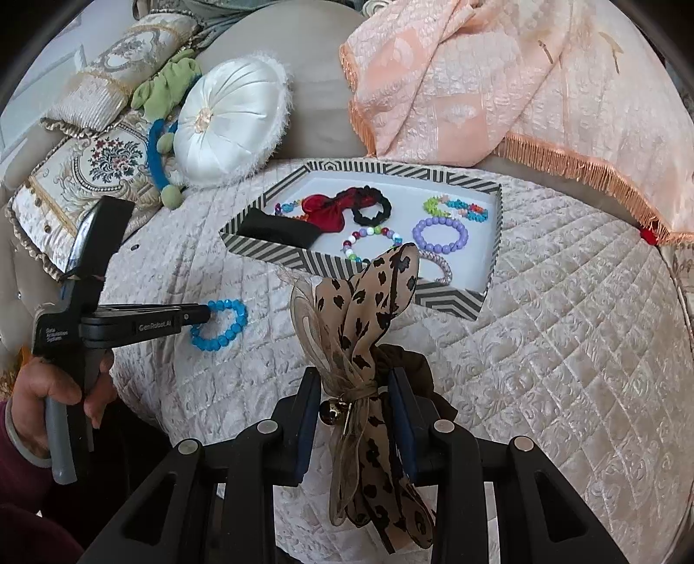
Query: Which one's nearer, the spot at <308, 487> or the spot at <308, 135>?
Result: the spot at <308, 487>
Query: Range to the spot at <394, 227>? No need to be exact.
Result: about 0.32 m
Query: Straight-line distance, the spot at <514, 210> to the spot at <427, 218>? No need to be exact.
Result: about 0.15 m
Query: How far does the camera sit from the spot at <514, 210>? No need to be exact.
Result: about 0.32 m
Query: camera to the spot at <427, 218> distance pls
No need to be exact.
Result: about 0.31 m
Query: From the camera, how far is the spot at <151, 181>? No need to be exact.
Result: about 0.53 m
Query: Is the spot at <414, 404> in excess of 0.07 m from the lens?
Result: yes
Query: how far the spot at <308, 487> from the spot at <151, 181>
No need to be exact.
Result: about 0.80 m
